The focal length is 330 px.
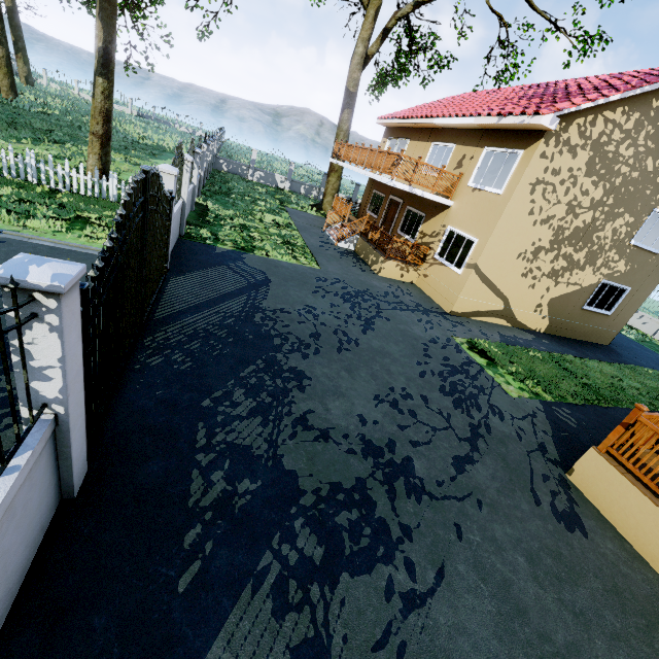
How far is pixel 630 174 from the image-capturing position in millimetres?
11641

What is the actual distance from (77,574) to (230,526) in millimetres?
1368

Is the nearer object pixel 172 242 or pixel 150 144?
pixel 172 242

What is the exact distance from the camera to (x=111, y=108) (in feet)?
39.6

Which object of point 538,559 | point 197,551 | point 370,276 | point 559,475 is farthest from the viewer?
point 370,276

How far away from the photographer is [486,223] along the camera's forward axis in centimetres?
1184

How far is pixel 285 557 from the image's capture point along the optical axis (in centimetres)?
361

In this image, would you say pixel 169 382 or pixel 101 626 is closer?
pixel 101 626

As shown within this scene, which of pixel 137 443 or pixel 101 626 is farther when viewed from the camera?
pixel 137 443

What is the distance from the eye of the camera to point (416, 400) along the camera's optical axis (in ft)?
23.1

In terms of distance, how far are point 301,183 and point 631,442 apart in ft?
96.4

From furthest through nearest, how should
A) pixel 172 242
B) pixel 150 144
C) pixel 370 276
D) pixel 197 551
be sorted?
pixel 150 144, pixel 370 276, pixel 172 242, pixel 197 551

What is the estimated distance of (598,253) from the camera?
13.2m

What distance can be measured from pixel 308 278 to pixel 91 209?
7124 millimetres

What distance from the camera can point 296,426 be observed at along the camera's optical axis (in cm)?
532

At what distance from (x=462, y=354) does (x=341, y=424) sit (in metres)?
5.76

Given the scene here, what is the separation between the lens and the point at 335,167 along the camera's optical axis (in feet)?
78.4

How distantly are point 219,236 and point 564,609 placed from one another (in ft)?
43.1

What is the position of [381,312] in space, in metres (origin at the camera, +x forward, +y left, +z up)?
(10.90, -1.72, 0.56)

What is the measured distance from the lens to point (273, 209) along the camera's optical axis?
20062mm

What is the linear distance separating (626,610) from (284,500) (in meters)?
4.69

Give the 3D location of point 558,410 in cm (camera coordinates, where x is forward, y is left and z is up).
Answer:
(866, -602, -213)

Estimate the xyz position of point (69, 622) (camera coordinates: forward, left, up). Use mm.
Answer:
(2695, 2127, -2396)
